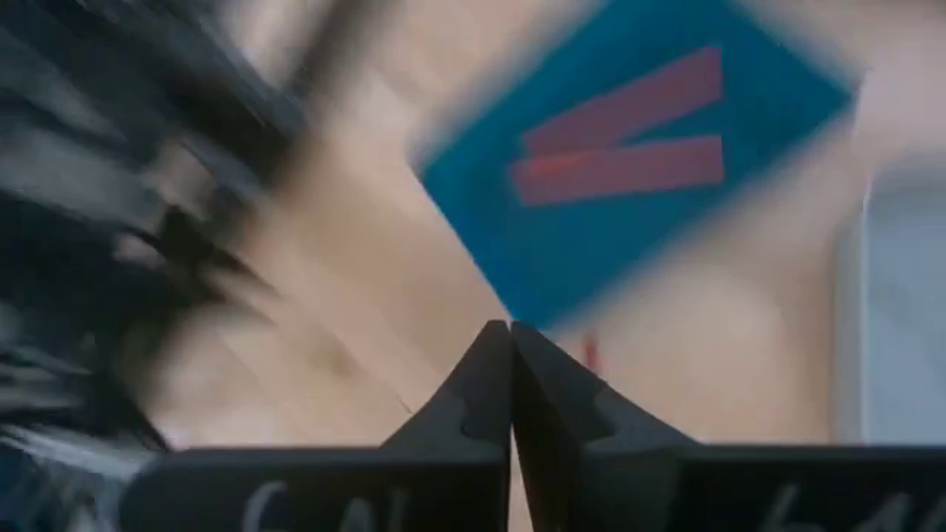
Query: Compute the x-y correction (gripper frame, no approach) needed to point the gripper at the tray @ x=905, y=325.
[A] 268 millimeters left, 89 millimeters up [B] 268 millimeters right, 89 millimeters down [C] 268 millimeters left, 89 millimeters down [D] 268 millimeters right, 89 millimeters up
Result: B
